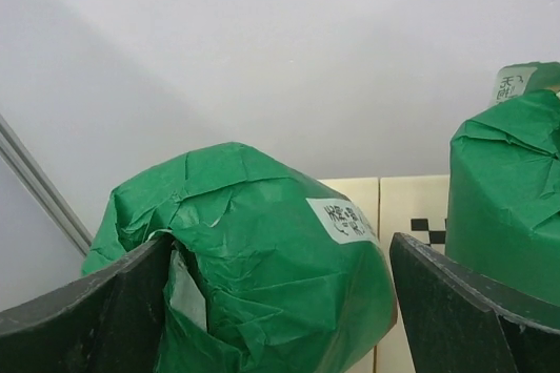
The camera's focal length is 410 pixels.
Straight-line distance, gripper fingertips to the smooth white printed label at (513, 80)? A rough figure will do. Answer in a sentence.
Distance is 15 centimetres.
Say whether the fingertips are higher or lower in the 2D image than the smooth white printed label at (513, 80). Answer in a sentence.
The fingertips are lower in the 2D image.
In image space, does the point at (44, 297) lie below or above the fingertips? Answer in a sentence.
In the image, the point at (44, 297) is below the fingertips.
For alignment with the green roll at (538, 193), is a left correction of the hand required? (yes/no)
No.
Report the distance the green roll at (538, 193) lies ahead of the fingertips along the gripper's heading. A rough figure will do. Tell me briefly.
Roughly 2 centimetres ahead of the tips.
